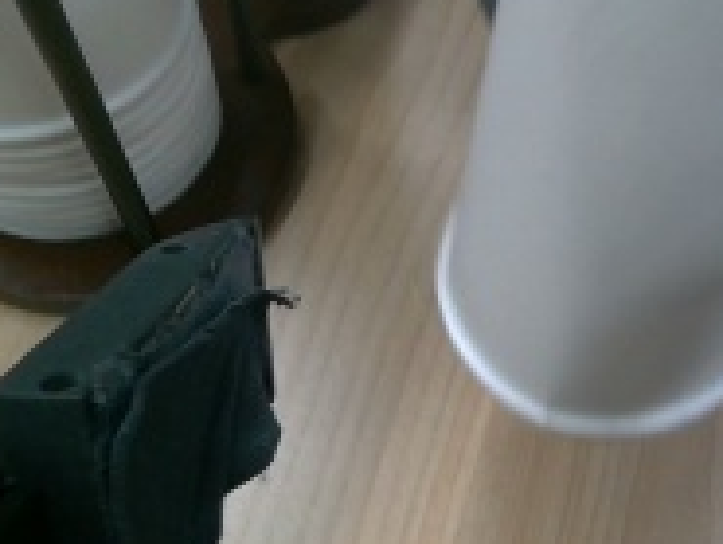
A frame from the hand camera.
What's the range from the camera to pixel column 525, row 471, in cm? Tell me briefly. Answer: Close to 21.5 cm.
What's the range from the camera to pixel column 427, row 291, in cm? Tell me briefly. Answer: Close to 23.9 cm.
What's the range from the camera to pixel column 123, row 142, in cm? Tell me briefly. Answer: Close to 20.9 cm.
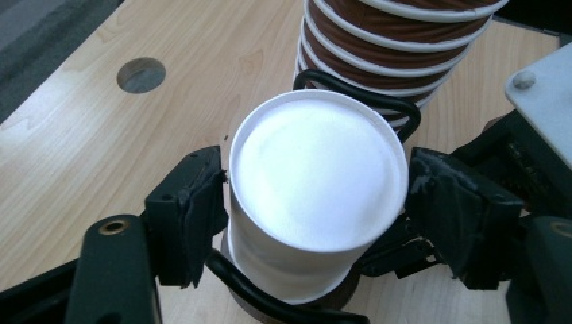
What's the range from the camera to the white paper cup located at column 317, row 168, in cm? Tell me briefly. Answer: Close to 9.0 cm.
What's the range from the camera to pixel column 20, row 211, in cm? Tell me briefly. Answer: Close to 23.7 cm.
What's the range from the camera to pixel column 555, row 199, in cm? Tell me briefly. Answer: Close to 11.7 cm.
